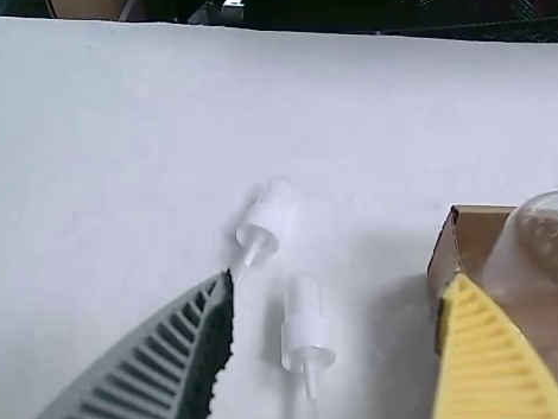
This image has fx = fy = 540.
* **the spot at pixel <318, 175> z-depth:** 30 cm
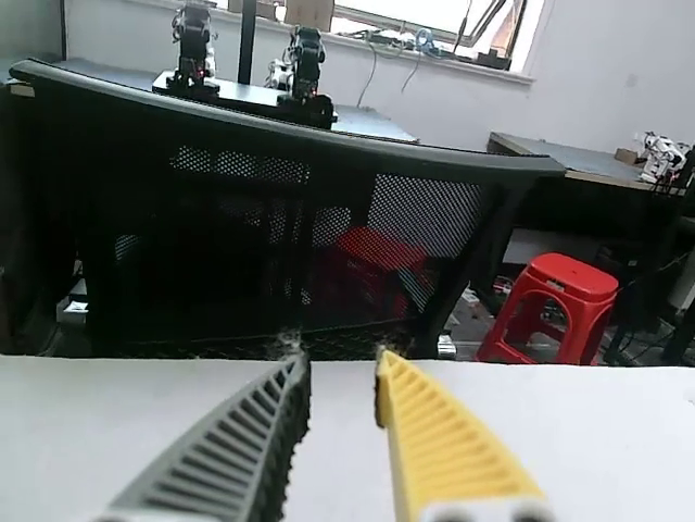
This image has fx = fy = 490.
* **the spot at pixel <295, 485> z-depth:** 28 cm
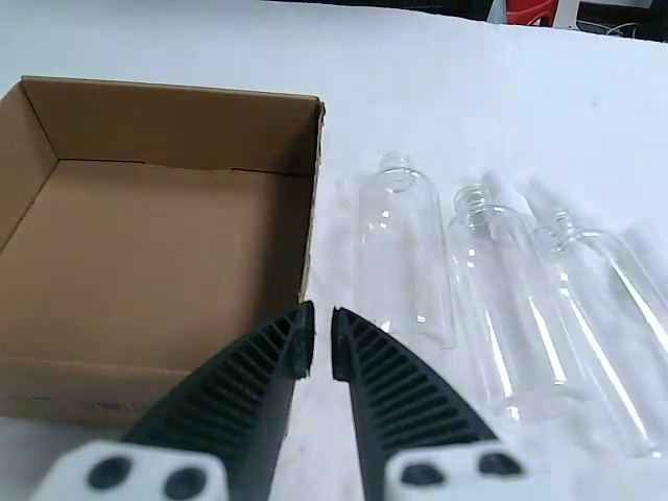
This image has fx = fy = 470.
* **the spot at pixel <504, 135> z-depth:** 30 cm
